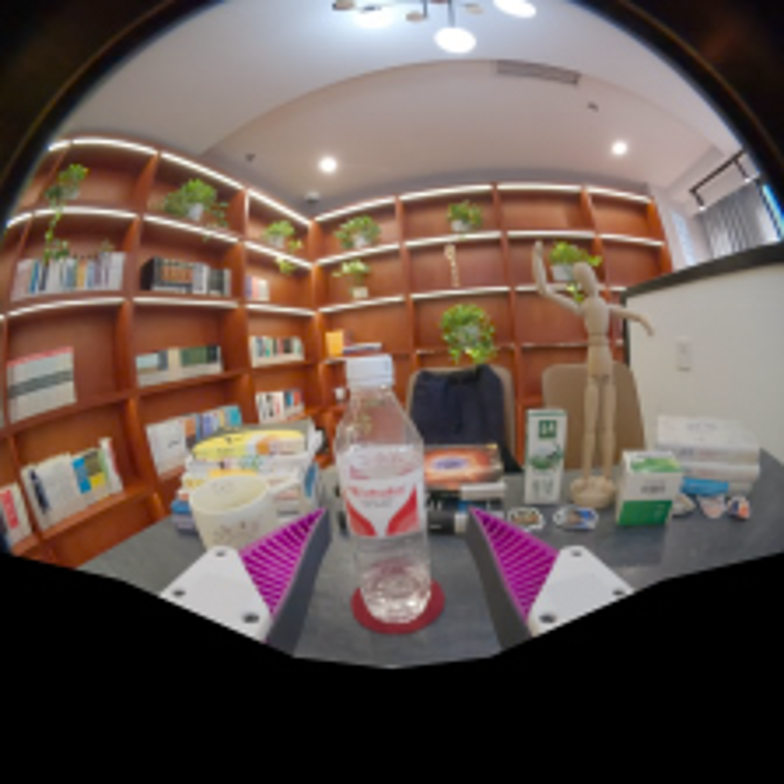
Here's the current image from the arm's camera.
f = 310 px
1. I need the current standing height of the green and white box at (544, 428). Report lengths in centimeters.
12.5 centimeters
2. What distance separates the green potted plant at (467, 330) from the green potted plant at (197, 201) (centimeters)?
194.5 centimeters
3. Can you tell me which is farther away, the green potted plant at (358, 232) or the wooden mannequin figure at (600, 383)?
the green potted plant
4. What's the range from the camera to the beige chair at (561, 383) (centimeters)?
90.7 centimeters
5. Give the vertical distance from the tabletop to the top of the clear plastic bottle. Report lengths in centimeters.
21.9 centimeters
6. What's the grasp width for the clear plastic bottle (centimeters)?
4.9 centimeters
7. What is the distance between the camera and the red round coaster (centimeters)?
23.7 centimeters
